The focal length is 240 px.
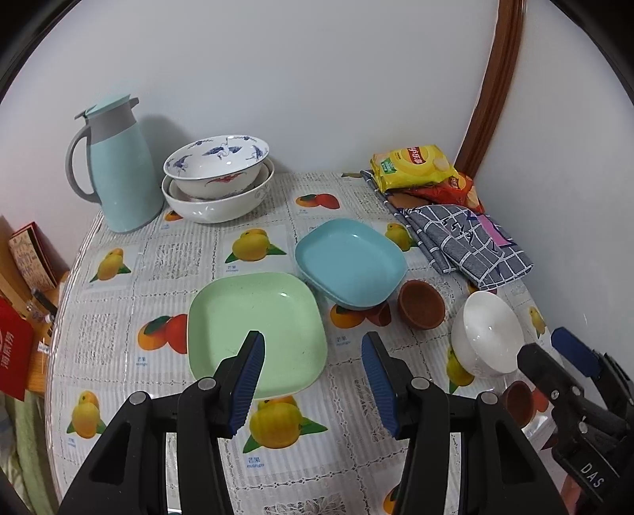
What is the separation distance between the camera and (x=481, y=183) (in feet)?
1.900

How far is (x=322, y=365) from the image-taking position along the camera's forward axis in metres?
0.231

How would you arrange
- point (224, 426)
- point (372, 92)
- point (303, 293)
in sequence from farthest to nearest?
point (372, 92)
point (303, 293)
point (224, 426)

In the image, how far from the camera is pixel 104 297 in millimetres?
262

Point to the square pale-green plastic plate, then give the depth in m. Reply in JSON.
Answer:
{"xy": [271, 306], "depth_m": 0.283}

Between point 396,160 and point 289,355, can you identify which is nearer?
point 289,355

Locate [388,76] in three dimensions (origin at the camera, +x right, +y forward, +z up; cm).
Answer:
(16.6, 38.3, 44.0)

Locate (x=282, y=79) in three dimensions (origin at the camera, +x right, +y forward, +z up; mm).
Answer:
(-59, 356, 379)

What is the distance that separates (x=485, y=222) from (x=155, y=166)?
723 mm

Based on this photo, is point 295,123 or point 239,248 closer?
point 239,248

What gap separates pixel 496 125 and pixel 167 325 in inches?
34.70

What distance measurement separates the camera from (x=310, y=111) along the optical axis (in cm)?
42.6

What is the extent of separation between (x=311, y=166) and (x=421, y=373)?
479 mm

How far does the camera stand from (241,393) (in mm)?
79

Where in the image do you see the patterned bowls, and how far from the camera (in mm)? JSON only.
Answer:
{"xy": [218, 178], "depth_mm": 302}

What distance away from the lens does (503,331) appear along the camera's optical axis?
0.888 ft

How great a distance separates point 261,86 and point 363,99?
0.222 m

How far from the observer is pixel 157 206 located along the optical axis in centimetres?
37.8

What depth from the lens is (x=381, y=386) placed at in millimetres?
84
